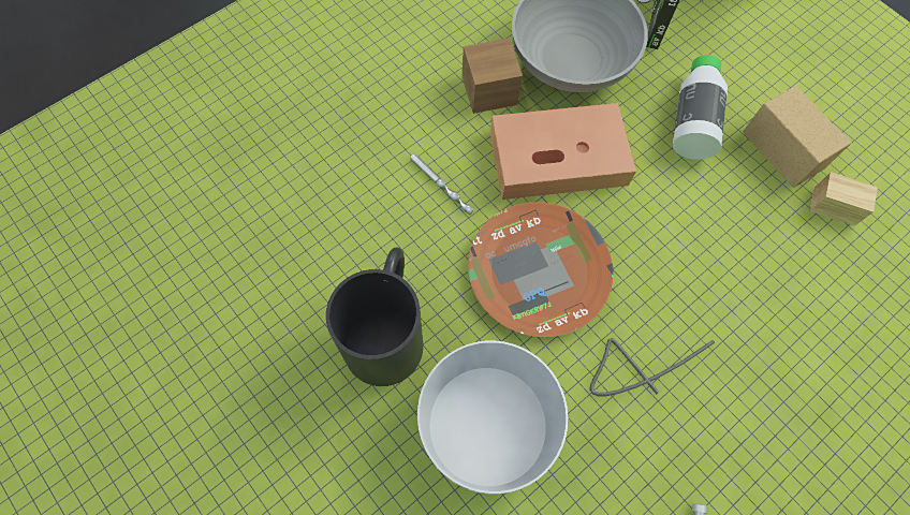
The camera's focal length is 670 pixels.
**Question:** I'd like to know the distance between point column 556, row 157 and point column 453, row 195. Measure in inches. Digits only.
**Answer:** 4.4

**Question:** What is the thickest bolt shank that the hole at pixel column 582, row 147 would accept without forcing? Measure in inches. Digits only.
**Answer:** 0.5

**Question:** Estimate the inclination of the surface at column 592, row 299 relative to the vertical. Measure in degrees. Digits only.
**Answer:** 70

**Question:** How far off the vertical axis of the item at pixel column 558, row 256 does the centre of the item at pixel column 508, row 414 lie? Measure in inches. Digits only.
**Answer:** 6.1

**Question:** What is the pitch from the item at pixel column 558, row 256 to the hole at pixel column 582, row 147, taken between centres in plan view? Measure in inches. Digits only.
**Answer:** 5.1

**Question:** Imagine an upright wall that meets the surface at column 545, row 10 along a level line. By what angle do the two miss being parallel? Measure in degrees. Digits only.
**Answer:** 40

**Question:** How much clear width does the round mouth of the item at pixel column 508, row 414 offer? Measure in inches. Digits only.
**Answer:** 4.6

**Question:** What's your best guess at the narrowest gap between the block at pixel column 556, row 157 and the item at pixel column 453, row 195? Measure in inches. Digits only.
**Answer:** 1.3

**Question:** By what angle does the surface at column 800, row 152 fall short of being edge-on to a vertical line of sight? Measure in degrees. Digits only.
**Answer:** 1

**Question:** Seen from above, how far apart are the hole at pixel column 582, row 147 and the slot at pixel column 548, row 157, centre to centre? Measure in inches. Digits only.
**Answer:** 1.4

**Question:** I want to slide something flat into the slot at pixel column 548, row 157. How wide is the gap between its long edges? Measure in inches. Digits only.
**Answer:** 0.6

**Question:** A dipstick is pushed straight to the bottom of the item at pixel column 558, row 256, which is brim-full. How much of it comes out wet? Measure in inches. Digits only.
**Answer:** 0.3

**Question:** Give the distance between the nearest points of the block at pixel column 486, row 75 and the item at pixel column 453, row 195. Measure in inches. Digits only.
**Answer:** 3.1

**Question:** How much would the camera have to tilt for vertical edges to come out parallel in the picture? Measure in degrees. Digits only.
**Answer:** 67

